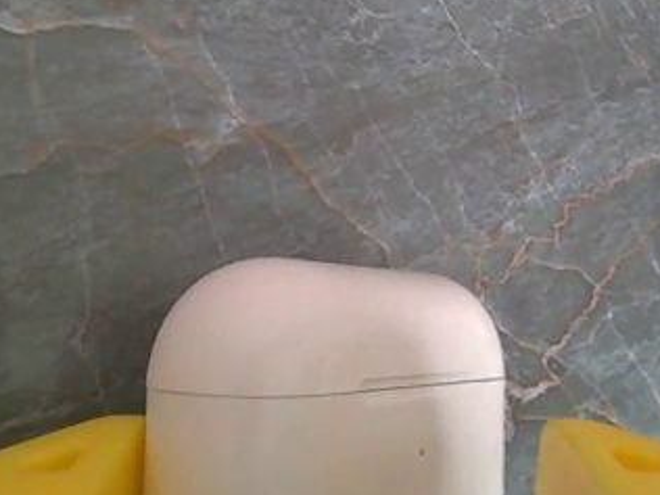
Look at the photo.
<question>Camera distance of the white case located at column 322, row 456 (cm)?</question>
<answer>8.6 centimetres.</answer>
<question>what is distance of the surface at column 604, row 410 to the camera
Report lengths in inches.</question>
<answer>6.1 inches.</answer>
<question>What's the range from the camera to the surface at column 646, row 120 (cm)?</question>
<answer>16.7 centimetres.</answer>
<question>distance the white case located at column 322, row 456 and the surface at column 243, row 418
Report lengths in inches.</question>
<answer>0.4 inches.</answer>
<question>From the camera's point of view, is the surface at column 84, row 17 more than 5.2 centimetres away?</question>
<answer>Yep.</answer>
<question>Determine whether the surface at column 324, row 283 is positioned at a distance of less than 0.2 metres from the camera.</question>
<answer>Yep.</answer>
